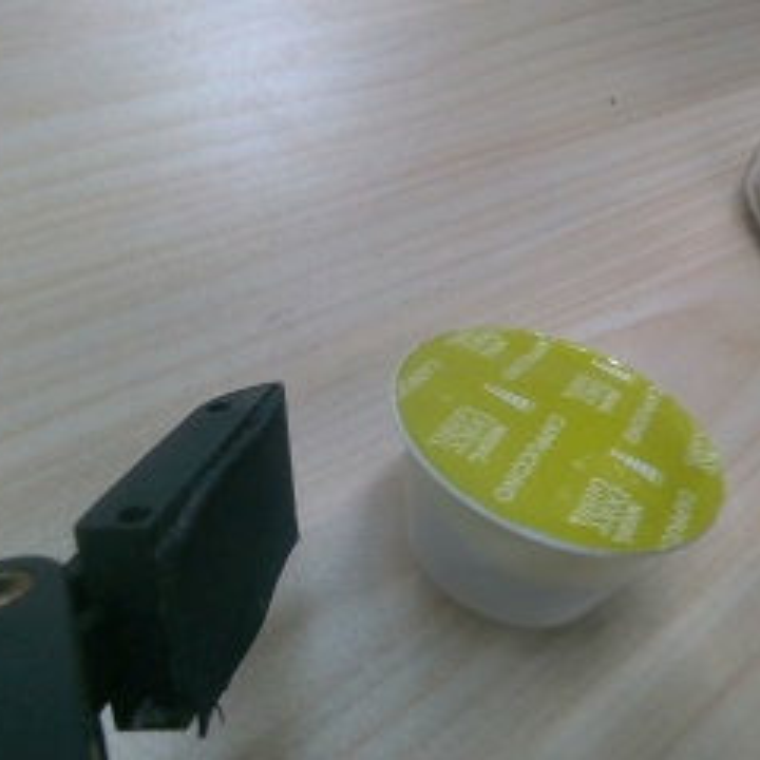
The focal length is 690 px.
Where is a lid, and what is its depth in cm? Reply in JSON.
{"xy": [549, 435], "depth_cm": 10.2}
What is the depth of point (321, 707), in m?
0.112
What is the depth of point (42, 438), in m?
0.125
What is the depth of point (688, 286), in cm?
17.8
